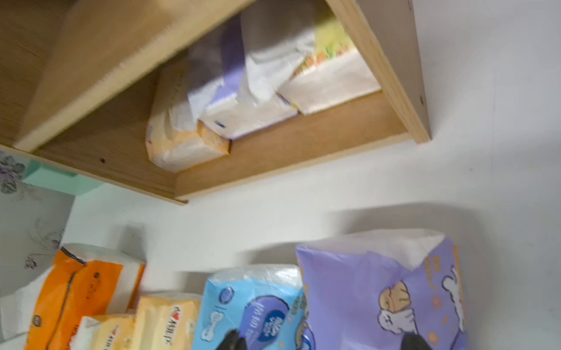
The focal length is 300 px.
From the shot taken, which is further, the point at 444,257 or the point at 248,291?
the point at 248,291

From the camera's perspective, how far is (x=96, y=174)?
33.6cm

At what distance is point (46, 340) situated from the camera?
0.359m

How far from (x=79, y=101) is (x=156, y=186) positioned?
0.564 ft

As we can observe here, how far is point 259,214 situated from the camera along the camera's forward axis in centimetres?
31.8

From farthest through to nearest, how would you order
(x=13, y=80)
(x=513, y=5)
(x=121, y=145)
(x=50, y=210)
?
1. (x=50, y=210)
2. (x=121, y=145)
3. (x=13, y=80)
4. (x=513, y=5)

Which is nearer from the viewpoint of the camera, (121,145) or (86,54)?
(86,54)

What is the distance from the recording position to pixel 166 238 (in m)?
0.406

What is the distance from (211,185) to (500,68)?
0.985 ft

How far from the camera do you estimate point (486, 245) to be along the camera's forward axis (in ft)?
0.593

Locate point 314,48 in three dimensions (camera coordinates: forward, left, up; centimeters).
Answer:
(23.8, -2.9, 9.4)

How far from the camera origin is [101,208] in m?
0.560

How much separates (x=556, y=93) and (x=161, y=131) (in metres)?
0.366

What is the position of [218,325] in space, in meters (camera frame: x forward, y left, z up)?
(0.234, 0.045, -0.108)

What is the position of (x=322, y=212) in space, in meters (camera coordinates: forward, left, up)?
(0.270, -0.040, -0.032)

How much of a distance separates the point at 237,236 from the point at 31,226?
0.557m

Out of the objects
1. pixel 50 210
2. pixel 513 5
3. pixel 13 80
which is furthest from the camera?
pixel 50 210

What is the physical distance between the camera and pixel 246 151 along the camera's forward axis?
0.338 meters

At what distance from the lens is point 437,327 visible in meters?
0.143

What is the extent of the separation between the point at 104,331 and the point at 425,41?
406 millimetres

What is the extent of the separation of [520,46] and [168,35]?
0.792 ft

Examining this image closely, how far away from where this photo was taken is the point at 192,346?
0.241 m

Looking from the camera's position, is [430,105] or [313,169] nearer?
[430,105]
